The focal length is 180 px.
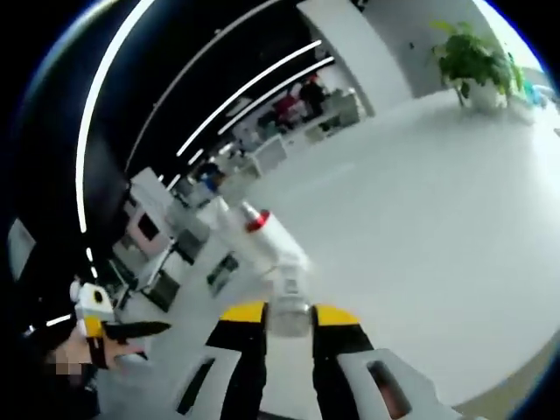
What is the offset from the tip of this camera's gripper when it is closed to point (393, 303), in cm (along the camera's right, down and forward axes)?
(10.9, 4.4, 5.2)

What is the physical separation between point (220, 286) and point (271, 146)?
172.4 cm

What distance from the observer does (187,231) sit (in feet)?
11.95

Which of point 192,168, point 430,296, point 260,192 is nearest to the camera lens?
point 430,296

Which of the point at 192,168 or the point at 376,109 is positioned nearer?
the point at 376,109

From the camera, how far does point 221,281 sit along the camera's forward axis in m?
0.46

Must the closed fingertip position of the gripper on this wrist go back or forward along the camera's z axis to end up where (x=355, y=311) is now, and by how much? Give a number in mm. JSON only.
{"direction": "forward", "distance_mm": 75}

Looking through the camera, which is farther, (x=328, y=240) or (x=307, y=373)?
(x=328, y=240)

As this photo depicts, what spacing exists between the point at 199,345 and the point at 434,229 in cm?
49.4

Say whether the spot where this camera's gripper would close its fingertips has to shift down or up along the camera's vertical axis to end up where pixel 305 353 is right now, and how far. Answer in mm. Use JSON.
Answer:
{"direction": "down", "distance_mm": 116}

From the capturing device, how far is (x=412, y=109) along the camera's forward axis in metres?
0.61

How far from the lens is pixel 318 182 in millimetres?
578

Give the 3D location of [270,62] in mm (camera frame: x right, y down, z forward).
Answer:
(-468, -3569, 3099)

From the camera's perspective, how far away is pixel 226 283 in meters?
0.44

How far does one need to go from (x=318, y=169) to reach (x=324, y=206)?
28.0 cm

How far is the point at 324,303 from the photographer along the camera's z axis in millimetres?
241

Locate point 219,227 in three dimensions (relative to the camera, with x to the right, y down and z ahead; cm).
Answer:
(-11.5, 1.4, 28.0)

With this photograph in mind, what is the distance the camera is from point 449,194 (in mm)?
226

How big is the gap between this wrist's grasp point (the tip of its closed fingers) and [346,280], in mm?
144

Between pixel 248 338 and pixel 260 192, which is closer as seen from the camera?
pixel 248 338

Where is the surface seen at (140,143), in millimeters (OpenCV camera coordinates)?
(-3188, -1586, 2709)

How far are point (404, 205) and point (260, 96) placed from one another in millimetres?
4452

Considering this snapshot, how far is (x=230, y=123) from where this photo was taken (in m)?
3.94

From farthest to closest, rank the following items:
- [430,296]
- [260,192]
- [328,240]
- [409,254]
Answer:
[260,192], [328,240], [409,254], [430,296]

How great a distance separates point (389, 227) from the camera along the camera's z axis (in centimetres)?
27.0

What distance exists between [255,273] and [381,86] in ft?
9.55

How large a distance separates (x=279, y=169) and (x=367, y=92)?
2.15 m
